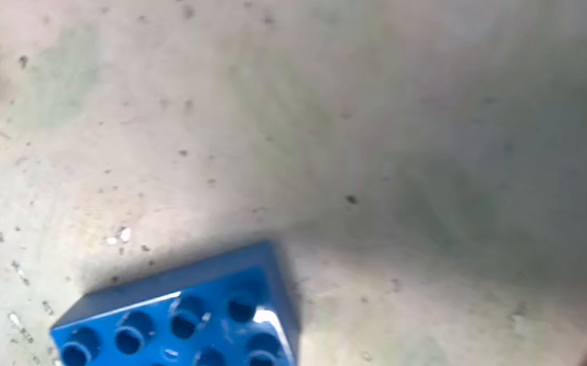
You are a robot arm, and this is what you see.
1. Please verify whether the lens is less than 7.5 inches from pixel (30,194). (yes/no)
yes
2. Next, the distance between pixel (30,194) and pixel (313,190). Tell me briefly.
The distance from pixel (30,194) to pixel (313,190) is 3 inches.
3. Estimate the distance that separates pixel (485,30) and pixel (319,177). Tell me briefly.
Measured point to point, pixel (485,30) and pixel (319,177) are 2 inches apart.
